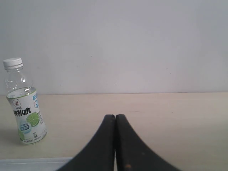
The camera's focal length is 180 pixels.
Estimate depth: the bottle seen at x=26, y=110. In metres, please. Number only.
0.419
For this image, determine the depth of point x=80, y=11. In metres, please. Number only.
0.636
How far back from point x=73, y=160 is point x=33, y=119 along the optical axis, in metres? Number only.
0.366
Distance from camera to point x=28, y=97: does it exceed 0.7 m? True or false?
false
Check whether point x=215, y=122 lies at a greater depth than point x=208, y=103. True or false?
false
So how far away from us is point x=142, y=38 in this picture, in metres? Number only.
0.656
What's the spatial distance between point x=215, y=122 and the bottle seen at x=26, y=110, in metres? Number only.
0.507
